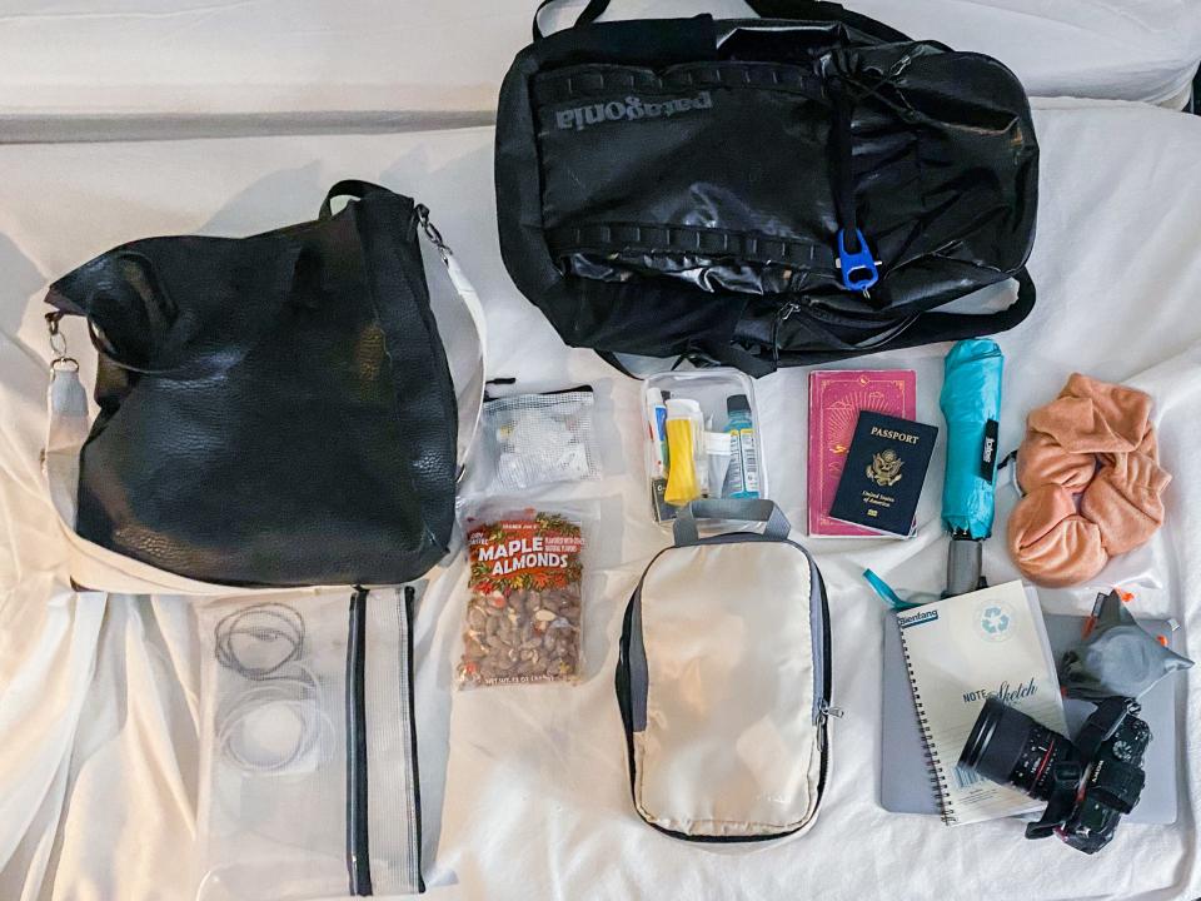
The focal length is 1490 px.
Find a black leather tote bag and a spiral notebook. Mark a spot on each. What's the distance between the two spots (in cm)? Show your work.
Black leather tote bag: at (268, 403), depth ≈ 151.4 cm
Spiral notebook: at (975, 675), depth ≈ 157.3 cm
Offset in the image plane ≈ 78.7 cm
Depth offset = 157.3 - 151.4 = 5.9 cm
Total distance = √(offset in the image plane² + depth offset²) = √(78.7² + 5.9²) = 78.9 cm
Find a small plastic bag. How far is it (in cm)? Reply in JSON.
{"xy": [522, 596], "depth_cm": 161.6}
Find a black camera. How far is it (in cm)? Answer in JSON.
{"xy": [1065, 767], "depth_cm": 148.0}
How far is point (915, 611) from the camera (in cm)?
160.1
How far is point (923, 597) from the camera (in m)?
1.62
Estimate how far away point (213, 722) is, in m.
1.60
